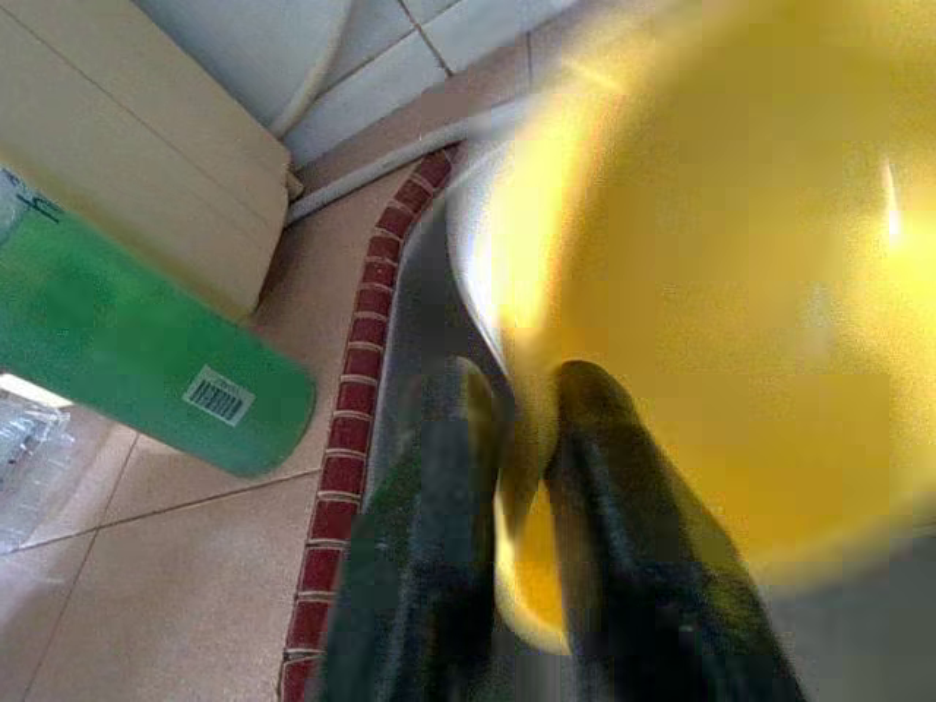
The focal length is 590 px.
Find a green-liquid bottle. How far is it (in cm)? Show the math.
Location: (98, 329)
Opposite edges: (83, 402), (166, 280)
Span in the image = √((166 - 83)² + (402 - 280)²) = 148 px
Real span ≈ 5.6 cm
Depth = focal length × real span / span in the image = 590 × 5.6 / 148 = 22.3 cm
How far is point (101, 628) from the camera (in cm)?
28.8
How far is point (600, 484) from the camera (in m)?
0.066
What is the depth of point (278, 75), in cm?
38.0
